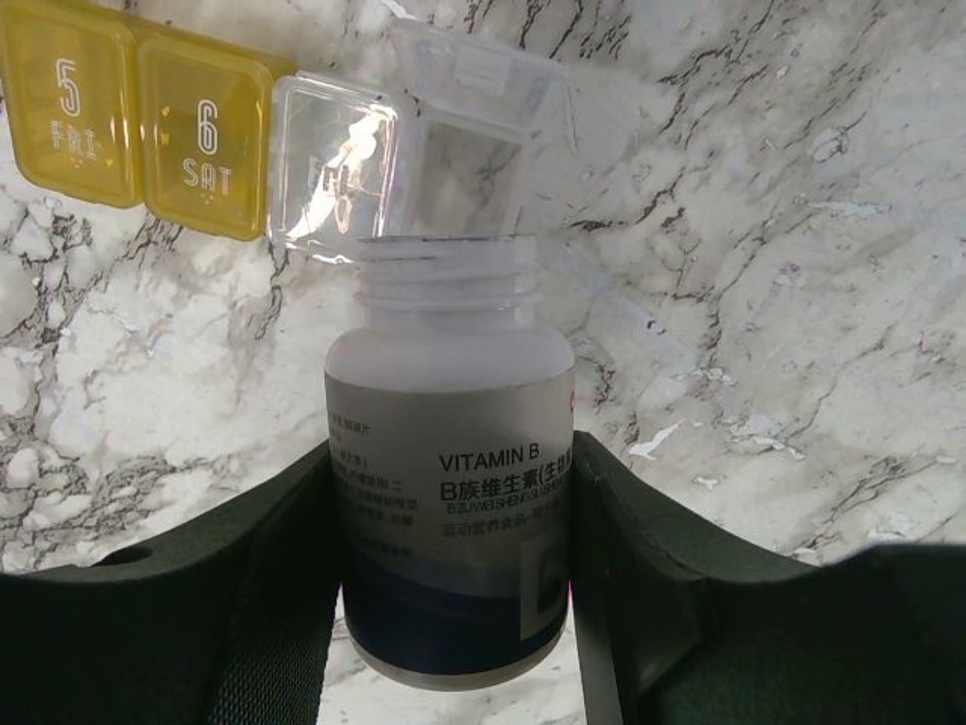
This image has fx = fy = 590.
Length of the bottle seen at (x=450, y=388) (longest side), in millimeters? 83 millimeters.
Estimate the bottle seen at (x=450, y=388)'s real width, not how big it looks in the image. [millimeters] 45 millimeters.
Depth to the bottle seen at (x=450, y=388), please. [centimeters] 9.8 centimeters.
